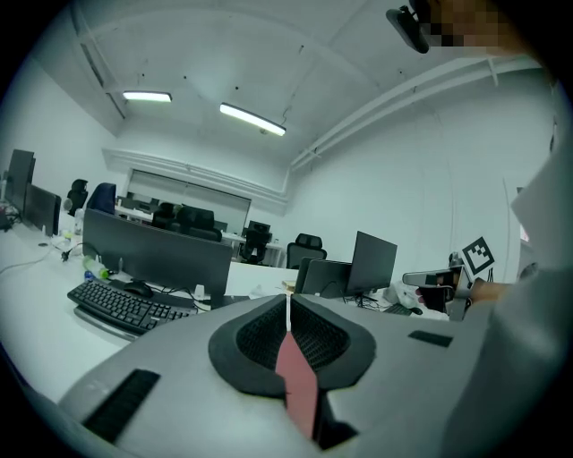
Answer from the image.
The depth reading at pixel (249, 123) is 2.5 m.
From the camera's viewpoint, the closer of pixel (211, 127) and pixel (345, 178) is pixel (345, 178).
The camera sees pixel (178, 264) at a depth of 0.5 m.
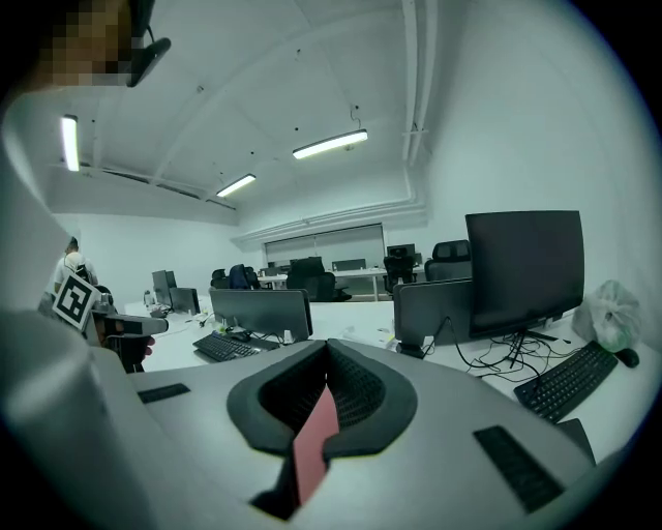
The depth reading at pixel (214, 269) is 3.8 m.
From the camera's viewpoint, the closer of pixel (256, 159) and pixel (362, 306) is pixel (362, 306).
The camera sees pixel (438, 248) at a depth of 1.2 m.
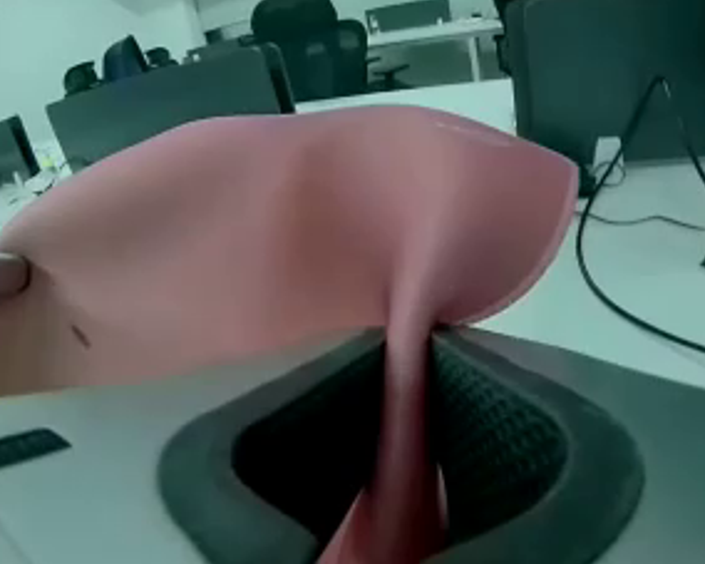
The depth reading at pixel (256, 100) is 0.6 m.
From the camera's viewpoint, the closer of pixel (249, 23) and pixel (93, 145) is pixel (93, 145).
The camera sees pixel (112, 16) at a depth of 3.4 m.
